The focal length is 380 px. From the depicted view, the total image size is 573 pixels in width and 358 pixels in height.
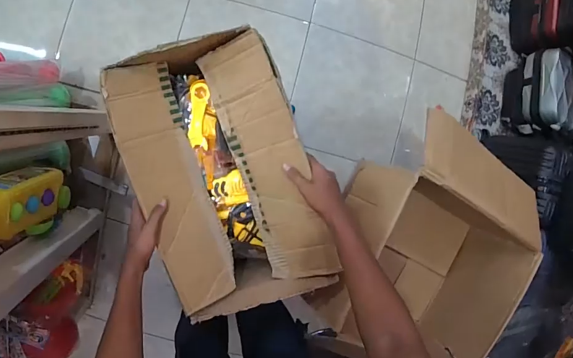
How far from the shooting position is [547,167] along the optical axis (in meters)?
0.891

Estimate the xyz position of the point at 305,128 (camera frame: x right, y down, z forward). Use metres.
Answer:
(0.062, -0.165, 1.242)

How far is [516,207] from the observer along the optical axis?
795mm

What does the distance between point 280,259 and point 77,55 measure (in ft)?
3.124

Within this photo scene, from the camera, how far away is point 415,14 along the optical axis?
49.94 inches

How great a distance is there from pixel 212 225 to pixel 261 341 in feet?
1.005

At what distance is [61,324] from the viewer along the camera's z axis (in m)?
0.751

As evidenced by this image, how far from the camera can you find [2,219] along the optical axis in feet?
1.748

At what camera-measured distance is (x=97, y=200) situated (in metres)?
1.079

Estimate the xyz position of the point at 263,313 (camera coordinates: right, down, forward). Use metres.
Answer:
(-0.043, 0.303, 0.822)

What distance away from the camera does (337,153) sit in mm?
1271

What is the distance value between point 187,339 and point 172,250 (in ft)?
1.025

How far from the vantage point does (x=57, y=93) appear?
2.814ft

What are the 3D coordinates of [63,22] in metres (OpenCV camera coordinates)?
(-0.746, -0.528, 1.051)

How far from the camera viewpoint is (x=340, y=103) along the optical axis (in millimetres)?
1262

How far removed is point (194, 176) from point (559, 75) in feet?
3.777
